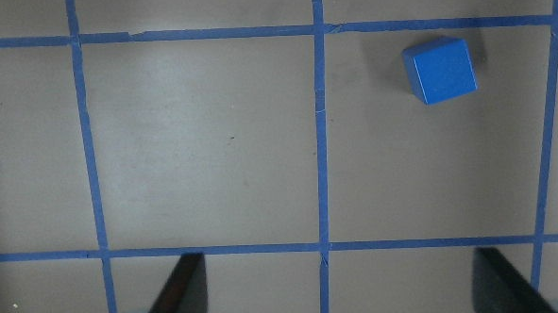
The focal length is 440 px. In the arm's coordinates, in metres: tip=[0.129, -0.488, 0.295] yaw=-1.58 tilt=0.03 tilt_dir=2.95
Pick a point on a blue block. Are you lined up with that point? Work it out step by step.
Blue block: pixel (437, 64)
Where the gripper would land: (317, 117)
Error right in the image: about 0.107 m
Error up in the image: about 0.055 m
Image right, in the arm's axes = (cos(yaw), sin(yaw)) = (cos(-1.58), sin(-1.58)) = (-0.009, -1.000)
Image up, in the arm's axes = (-sin(yaw), cos(yaw)) = (1.000, -0.009)
Move = error right * image right + error up * image up = 0.107 * (-0.009, -1.000) + 0.055 * (1.000, -0.009) = (0.054, -0.107) m
New position = tip + move = (0.129, -0.488) + (0.054, -0.107) = (0.183, -0.595) m
Length of the move = sqrt(0.054^2 + (-0.107)^2) = 0.120 m
Lined up (within 0.02 m)? 0.120 >= 0.02, so no
